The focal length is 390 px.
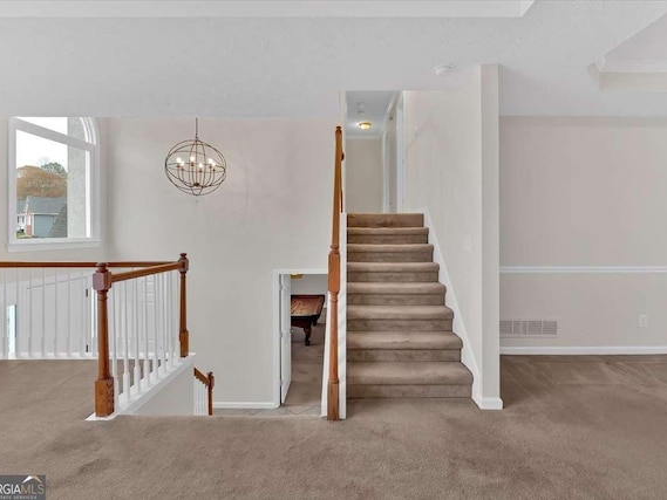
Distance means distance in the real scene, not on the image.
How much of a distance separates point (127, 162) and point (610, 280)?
613 cm

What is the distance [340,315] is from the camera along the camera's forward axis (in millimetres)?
3064

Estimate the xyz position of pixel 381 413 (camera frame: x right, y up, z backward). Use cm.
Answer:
(32, -109, -256)

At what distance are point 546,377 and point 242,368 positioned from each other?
12.7 ft

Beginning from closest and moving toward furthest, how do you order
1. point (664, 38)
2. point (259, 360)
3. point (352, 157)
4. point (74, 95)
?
point (664, 38) → point (74, 95) → point (259, 360) → point (352, 157)

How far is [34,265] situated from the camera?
3561mm

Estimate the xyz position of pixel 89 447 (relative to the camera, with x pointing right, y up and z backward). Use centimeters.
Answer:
(-134, -109, -218)

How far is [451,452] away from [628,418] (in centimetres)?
131

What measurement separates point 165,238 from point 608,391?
534 cm

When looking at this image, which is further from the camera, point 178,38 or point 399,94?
point 399,94

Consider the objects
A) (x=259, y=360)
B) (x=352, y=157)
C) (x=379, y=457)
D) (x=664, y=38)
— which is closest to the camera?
(x=379, y=457)

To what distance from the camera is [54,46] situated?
8.07 ft

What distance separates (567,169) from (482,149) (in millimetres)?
1693

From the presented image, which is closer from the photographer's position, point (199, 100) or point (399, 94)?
point (199, 100)

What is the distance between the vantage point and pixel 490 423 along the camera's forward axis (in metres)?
2.43

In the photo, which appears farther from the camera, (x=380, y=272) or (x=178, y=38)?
(x=380, y=272)

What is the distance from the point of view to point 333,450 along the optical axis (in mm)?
2130

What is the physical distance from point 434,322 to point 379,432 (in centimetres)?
129

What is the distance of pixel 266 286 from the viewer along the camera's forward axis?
546cm

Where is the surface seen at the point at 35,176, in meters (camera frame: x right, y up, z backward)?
(-3.26, 0.81, -4.35)

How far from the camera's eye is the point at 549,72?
2724 mm

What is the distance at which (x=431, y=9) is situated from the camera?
2.05 metres

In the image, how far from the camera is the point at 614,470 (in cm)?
193
